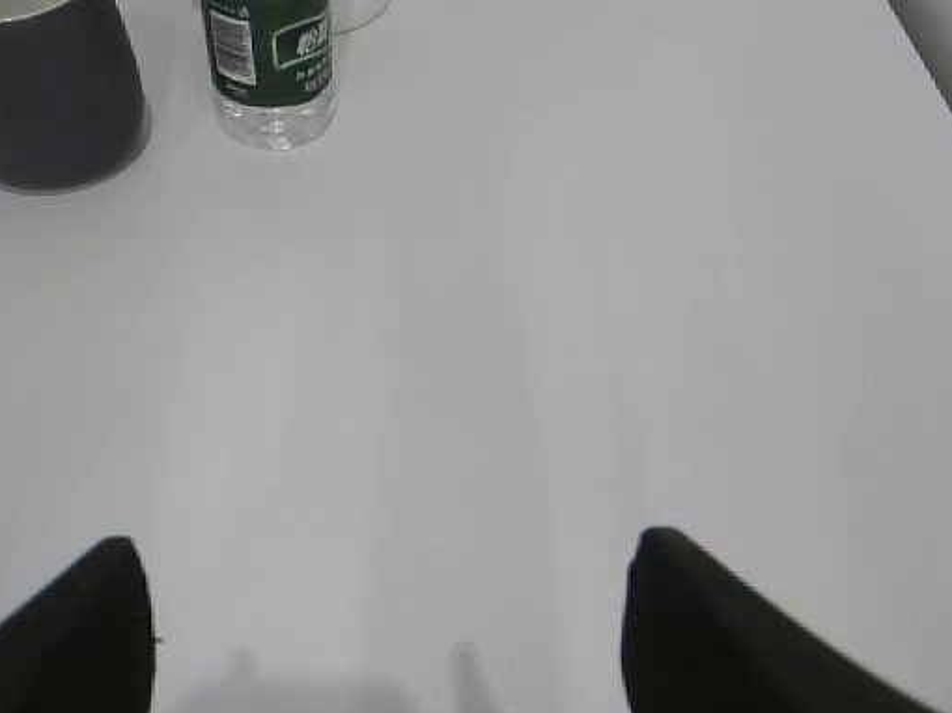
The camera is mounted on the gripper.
Prompt: How much further along its pointing direction must the tool tip go to reach the level of the black mug at 32,79 in cm?
Response: roughly 28.3 centimeters

Prompt: What lateral offset do the fingertips have to make up to be aligned with the black mug at 32,79 in cm?
Response: left by 13.4 centimeters

Prompt: Along the gripper frame's vertical axis, how far is the black mug at 32,79 from where the gripper points in cm?
Response: up by 4.3 centimeters

